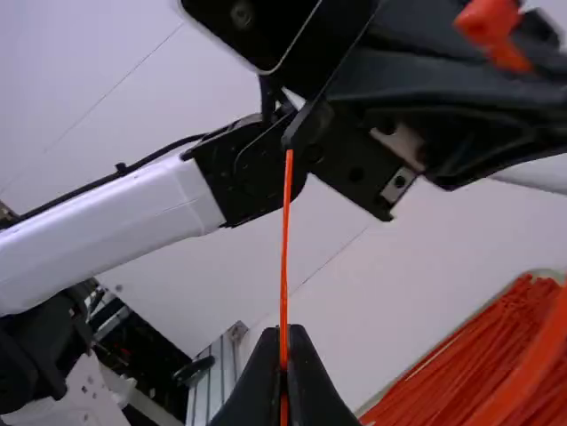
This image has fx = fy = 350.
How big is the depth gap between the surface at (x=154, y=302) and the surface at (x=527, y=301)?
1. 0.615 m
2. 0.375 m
2
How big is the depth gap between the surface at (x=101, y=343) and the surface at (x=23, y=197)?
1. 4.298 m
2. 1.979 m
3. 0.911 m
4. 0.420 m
3
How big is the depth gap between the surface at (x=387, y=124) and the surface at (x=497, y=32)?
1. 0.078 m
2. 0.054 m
2
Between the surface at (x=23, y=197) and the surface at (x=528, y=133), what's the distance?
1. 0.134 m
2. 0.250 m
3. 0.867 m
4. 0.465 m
3
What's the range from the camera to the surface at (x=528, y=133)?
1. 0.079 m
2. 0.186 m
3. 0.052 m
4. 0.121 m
1
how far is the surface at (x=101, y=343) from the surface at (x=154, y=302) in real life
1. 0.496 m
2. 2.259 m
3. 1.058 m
3
